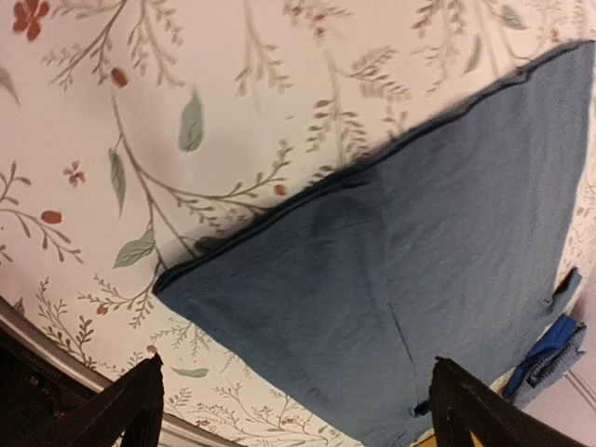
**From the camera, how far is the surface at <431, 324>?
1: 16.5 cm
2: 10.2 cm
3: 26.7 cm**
3

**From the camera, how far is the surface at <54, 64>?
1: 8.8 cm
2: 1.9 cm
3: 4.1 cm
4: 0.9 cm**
1

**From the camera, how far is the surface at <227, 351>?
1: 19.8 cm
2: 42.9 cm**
1

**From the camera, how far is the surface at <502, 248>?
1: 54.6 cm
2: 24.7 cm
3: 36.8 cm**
2

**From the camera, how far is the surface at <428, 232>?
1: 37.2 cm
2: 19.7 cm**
2

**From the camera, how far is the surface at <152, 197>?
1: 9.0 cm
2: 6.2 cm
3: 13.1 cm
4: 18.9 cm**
3

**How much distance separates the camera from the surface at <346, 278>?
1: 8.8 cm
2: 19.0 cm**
2

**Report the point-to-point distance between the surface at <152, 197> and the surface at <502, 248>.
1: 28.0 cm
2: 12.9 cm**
1

